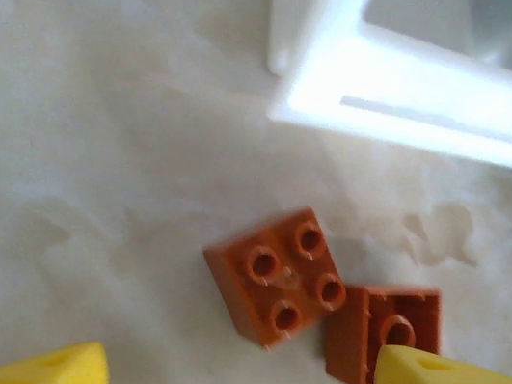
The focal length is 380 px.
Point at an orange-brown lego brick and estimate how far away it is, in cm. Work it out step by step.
Location: (378, 315)
Opposite edges: (324, 336), (438, 340)
Size in pixels = √((438 - 324)² + (340 - 336)²) = 114 px
Real size ≈ 3.7 cm
Distance from the camera = focal length × real size / size in pixels = 380 × 3.7 / 114 = 12.3 cm
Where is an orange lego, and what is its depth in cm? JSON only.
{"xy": [278, 280], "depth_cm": 10.8}
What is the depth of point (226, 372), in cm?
12.1
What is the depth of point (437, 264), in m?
0.156
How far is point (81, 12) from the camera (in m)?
0.110
